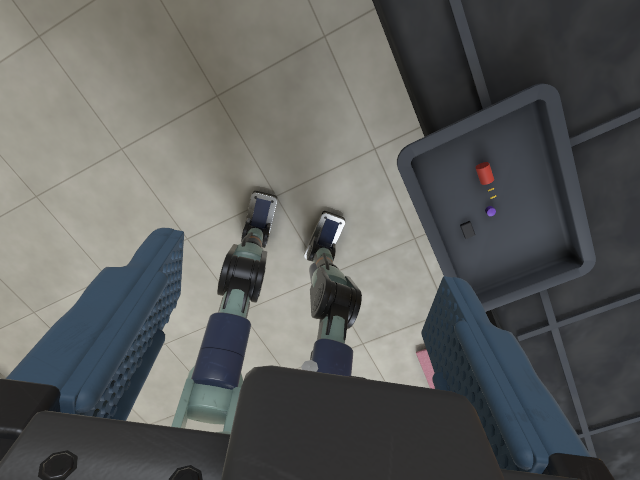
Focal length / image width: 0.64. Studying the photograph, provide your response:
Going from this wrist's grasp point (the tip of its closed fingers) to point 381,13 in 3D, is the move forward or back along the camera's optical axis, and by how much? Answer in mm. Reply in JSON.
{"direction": "forward", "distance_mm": 184}

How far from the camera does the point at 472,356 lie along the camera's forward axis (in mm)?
119

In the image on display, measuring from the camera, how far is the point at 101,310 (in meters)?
0.102

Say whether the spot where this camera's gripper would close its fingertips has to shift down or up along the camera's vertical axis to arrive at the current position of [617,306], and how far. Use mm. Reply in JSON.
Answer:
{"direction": "down", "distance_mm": 55}

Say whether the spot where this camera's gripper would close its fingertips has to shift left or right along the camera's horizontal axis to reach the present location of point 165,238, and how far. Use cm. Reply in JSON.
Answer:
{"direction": "left", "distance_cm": 4.8}

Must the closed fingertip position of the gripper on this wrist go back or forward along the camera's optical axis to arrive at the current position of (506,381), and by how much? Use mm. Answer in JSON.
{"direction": "back", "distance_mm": 48}

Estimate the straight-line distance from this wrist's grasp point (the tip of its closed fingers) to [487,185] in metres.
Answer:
0.283

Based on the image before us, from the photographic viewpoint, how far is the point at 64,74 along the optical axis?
1.016 m

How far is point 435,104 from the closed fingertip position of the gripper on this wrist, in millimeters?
259

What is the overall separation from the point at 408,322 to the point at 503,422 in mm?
1317

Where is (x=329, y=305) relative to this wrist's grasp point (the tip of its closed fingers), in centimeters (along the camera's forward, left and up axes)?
(63.3, -2.2, -10.7)

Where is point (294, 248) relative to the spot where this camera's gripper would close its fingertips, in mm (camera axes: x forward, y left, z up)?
(1084, 72, -8)

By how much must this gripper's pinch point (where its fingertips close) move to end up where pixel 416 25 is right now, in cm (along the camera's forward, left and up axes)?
(17.0, -7.9, 18.6)

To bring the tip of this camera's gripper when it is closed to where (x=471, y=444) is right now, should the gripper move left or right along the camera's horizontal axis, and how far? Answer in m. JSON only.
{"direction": "right", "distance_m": 0.021}

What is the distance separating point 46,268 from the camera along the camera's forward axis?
1273 mm

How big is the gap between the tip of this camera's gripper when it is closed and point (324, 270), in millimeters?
748

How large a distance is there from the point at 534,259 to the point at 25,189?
4.187ft

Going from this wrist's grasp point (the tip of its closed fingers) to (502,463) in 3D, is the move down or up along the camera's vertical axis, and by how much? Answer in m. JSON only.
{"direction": "down", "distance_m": 0.036}

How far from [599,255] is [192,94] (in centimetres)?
93.9

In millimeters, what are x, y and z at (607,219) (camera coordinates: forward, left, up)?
(406, -280, 20)
